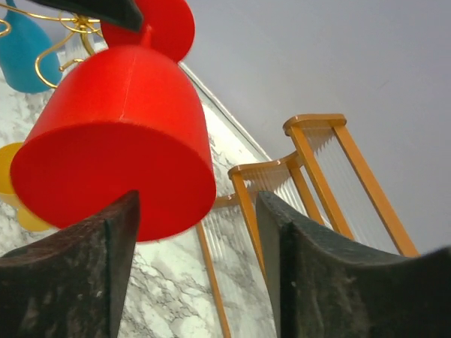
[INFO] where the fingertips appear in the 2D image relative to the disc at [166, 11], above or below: Below
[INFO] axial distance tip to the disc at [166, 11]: 0.150 metres
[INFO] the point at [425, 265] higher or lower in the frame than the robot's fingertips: Lower
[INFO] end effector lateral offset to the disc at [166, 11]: Left by 0.026 metres
